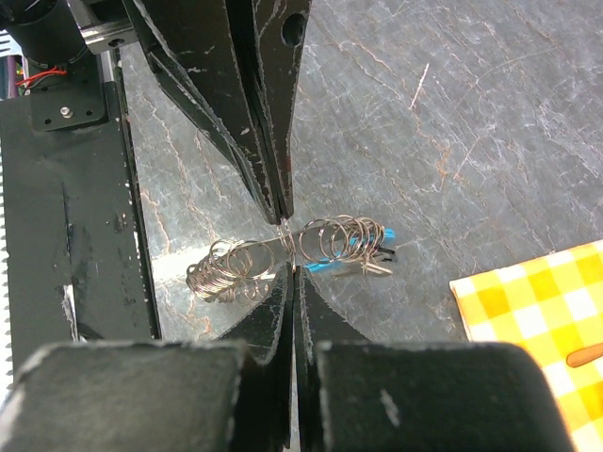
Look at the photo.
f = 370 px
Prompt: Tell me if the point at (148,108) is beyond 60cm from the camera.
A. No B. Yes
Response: A

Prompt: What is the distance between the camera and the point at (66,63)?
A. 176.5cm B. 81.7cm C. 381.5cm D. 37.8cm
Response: D

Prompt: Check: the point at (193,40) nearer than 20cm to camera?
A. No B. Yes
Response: B

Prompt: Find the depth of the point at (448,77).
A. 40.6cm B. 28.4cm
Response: A

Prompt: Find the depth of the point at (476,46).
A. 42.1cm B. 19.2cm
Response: A

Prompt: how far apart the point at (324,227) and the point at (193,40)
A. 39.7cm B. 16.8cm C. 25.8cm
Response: C

